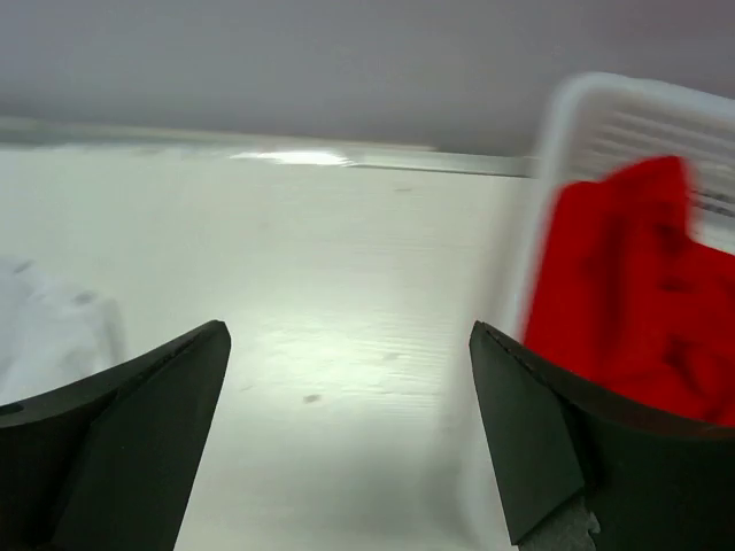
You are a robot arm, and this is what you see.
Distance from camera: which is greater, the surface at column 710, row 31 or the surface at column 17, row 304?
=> the surface at column 17, row 304
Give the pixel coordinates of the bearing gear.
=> bearing gear not visible
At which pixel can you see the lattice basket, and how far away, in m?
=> column 574, row 103, 0.327 m
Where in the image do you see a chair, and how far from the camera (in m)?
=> no chair in this image
